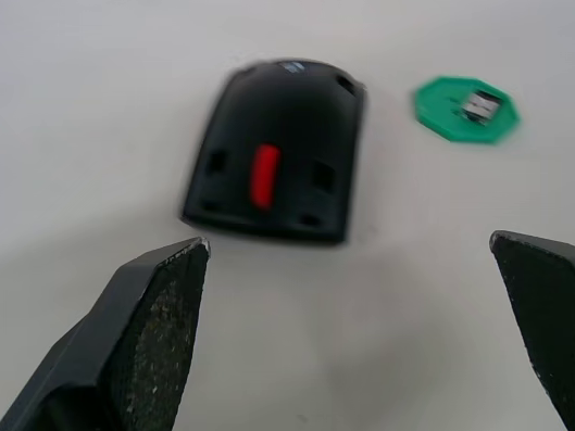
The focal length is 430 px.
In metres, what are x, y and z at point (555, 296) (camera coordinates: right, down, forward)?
(0.048, 0.015, 0.074)

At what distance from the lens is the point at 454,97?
7.84 inches

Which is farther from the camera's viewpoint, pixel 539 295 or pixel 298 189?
pixel 298 189

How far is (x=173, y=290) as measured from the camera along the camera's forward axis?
8.1 cm

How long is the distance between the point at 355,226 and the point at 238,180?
0.162 ft

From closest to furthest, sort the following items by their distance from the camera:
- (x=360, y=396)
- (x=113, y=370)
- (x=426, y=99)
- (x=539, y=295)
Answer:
(x=113, y=370)
(x=539, y=295)
(x=360, y=396)
(x=426, y=99)

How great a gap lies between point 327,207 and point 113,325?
0.09 metres

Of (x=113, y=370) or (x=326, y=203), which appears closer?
(x=113, y=370)

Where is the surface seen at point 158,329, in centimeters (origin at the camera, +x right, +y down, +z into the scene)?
(-2.1, 1.9, 7.3)

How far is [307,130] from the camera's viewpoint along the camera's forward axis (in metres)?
0.15

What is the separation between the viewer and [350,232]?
6.39 inches

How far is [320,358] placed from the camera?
12.8 cm

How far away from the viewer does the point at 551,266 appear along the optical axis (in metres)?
0.07

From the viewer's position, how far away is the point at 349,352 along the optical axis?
5.05 inches

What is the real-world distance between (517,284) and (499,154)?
0.386 feet

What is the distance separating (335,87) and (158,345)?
0.414 feet

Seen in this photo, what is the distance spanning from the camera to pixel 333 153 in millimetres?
151

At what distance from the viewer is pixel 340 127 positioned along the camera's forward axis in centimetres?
15.9

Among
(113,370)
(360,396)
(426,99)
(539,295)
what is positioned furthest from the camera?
(426,99)

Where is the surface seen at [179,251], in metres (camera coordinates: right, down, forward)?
(-0.021, 0.007, 0.087)

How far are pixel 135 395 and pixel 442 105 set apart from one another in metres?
0.18

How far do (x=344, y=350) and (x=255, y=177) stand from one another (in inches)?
2.40

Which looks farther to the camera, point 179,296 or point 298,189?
point 298,189
